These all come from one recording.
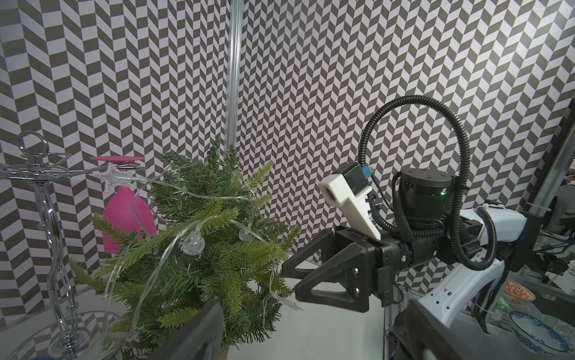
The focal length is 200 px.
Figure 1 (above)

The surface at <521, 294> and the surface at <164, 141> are 1214 millimetres apart.
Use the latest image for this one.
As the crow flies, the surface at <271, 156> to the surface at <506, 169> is 717 millimetres.
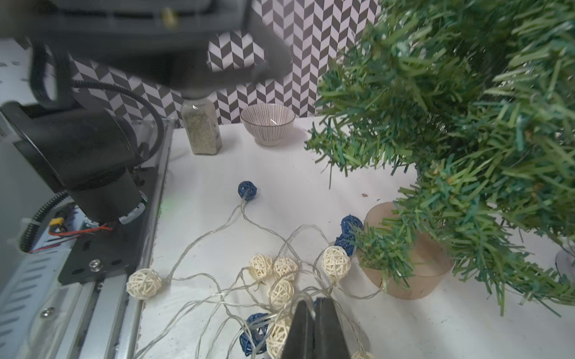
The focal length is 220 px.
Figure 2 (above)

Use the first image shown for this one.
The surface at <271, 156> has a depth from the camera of 791 millimetres.
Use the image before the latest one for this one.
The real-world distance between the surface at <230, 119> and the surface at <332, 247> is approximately 718 millimetres.
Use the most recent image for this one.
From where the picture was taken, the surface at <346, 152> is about 149 millimetres away.
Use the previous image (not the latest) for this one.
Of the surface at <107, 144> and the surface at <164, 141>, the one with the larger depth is the surface at <164, 141>.
